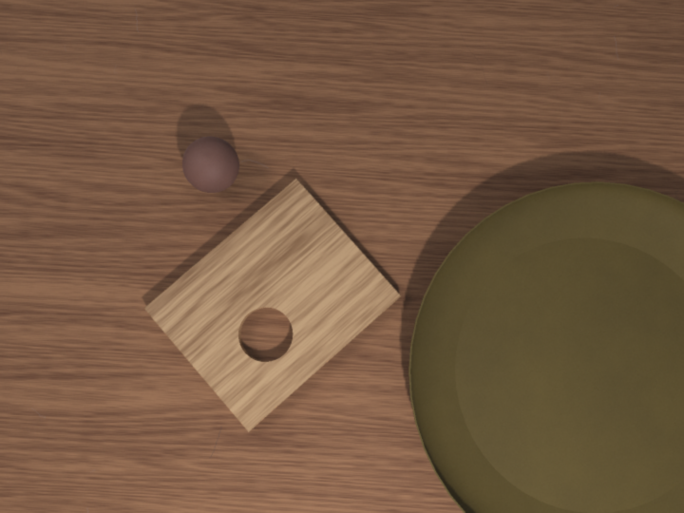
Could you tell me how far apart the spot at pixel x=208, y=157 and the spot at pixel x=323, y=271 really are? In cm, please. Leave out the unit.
11
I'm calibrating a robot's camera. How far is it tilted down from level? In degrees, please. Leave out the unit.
83
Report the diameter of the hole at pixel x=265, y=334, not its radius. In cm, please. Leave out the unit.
4
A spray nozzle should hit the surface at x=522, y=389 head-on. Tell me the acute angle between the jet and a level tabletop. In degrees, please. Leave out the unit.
90
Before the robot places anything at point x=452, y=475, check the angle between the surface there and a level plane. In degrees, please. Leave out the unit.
35
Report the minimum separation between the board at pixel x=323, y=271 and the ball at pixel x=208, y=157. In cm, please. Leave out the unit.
3
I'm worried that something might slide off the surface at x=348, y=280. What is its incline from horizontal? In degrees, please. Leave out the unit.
0
